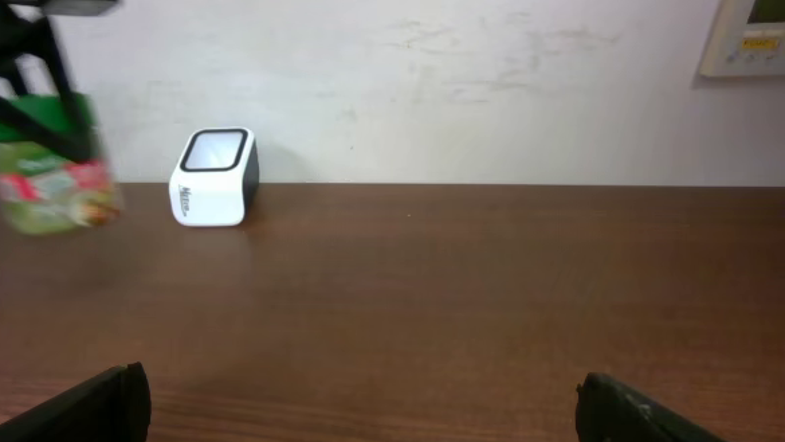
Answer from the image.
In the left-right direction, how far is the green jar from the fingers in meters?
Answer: 0.185 m left
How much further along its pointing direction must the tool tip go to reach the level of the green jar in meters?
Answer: 0.181 m
